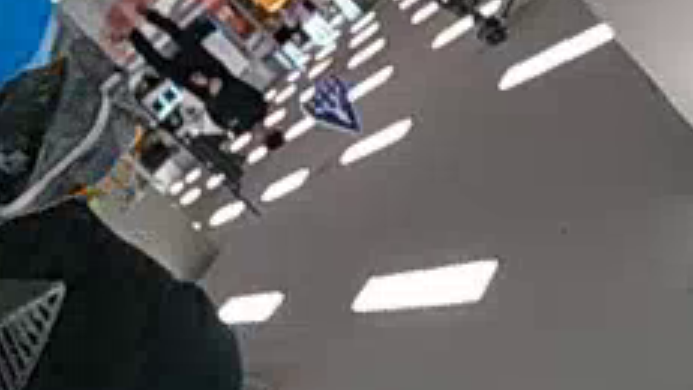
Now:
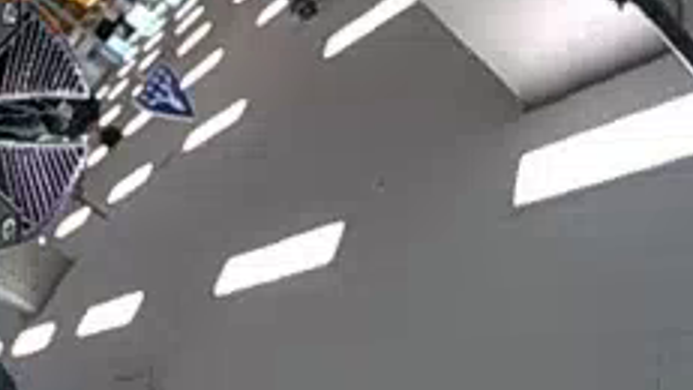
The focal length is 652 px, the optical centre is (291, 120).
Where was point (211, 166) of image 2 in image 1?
[368, 181]
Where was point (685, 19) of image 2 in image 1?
out of view
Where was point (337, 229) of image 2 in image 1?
[489, 267]
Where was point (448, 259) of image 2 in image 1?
[611, 324]
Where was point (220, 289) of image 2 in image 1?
[359, 306]
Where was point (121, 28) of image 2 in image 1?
[297, 36]
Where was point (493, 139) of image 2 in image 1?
[684, 203]
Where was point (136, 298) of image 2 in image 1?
[275, 298]
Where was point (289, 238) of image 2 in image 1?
[437, 268]
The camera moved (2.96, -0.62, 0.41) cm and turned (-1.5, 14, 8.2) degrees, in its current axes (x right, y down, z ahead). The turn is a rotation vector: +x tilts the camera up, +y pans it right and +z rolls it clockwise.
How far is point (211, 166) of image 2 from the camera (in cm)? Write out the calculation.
In image 1: (368, 181)
Lens distortion: small
With the camera's turn undone = (368, 181) rotated by (1.5, -14, -8.2) degrees = (215, 164)
Shift in x = 215 − 211 = 4 px, too small to triangulate
Depth ≈ 600.0 cm
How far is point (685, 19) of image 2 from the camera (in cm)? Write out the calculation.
In image 1: out of view, so can't triangulate
Depth ≈ 257.5 cm
